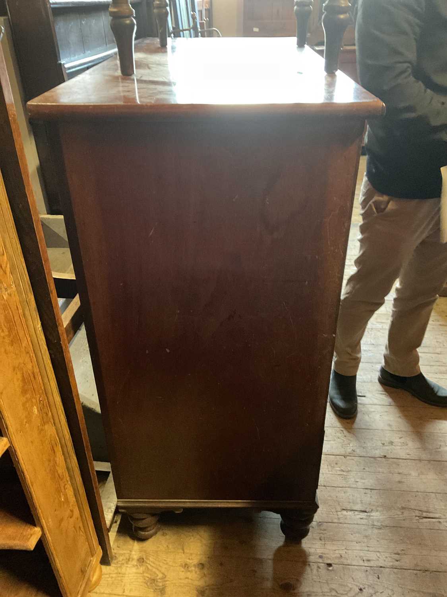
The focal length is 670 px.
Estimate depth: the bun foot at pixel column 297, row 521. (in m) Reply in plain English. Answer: Approximately 1.88m.
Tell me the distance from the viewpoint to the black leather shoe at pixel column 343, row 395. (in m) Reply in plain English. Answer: That's 2.41m.
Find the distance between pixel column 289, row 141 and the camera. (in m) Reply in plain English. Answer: I'd estimate 1.32m.
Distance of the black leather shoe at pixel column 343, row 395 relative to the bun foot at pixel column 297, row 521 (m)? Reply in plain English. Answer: I'd say 0.64m.
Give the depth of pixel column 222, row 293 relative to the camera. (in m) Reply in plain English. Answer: 1.48m.
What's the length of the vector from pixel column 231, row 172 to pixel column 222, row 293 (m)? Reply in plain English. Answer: 0.28m or so.
